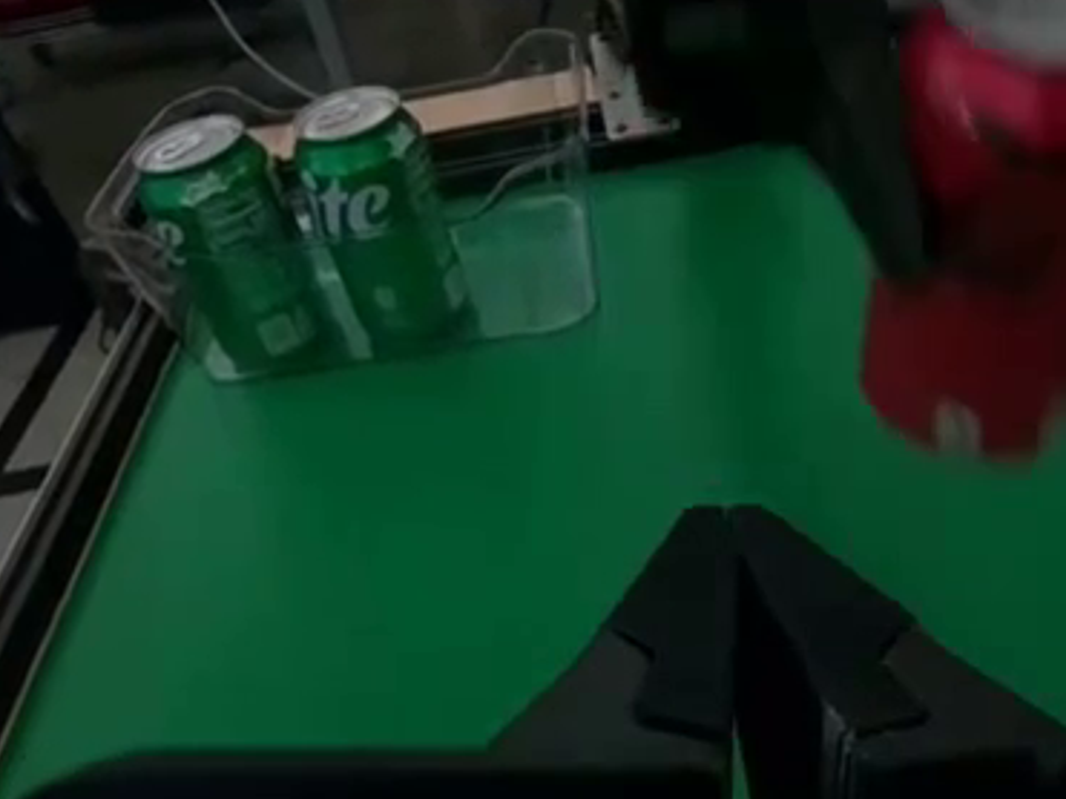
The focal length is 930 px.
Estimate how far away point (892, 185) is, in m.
0.204
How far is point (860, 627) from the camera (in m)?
0.074
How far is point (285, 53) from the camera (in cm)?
289.2
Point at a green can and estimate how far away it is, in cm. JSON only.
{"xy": [366, 153], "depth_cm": 44.1}
